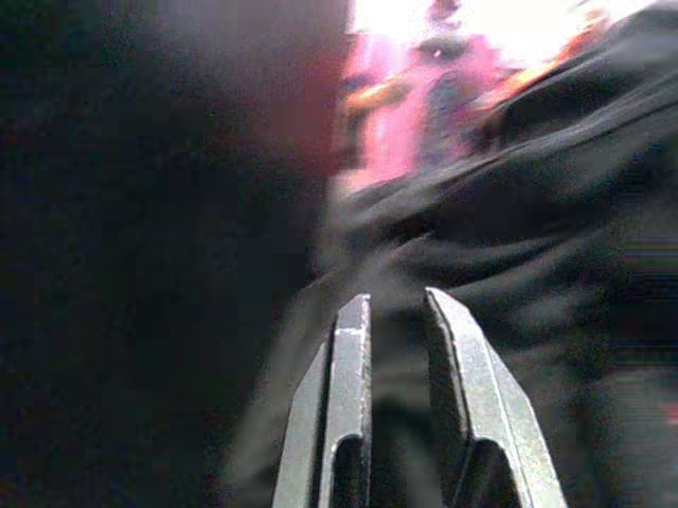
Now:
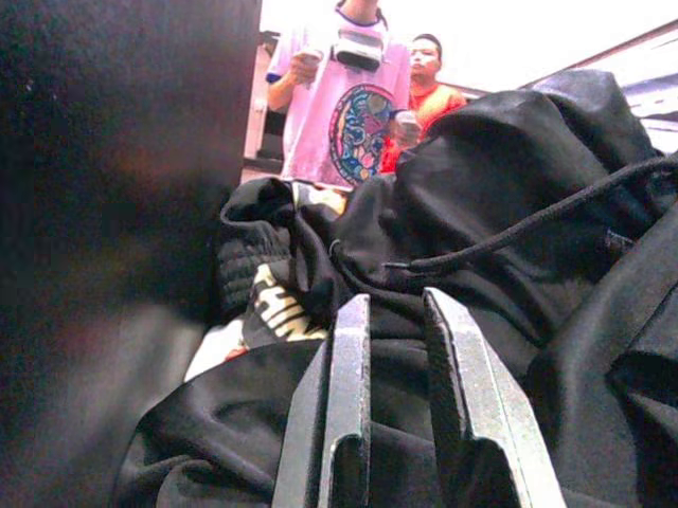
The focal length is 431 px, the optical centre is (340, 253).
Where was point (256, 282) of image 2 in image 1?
moved
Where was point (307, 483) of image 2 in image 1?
on the gripper
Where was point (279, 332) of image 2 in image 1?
hidden
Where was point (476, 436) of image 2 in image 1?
on the gripper
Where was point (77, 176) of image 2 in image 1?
moved
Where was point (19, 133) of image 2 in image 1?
moved
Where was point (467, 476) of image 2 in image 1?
on the gripper
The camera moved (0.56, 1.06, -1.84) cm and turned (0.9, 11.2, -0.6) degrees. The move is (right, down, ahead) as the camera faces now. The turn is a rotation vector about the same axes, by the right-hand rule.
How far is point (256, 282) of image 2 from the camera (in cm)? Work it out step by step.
In image 1: it moved, so can't triangulate
Estimated depth ≈ 24.7 cm
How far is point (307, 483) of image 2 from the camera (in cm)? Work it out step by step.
In image 1: it moves with the camera, so can't triangulate
Estimated depth ≈ 6.4 cm
